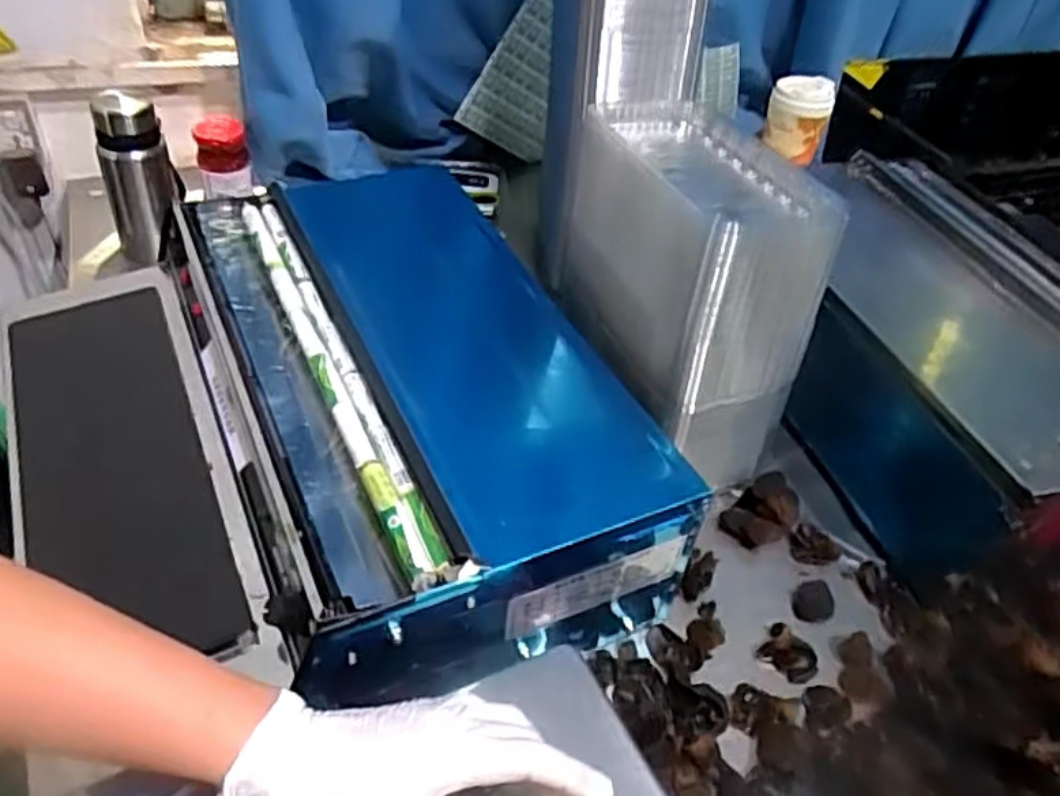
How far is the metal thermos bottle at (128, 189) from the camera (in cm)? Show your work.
Endpoints: (108, 90), (155, 264)
Actual size ≈ 20.7 cm
Size in pixels = √((155 − 108)² + (264 − 90)²) = 180 px
Focal length ≈ 830 px
Depth = focal length × actual size ÷ size in pixels = 830 × 20.7 ÷ 180 = 95.5 cm
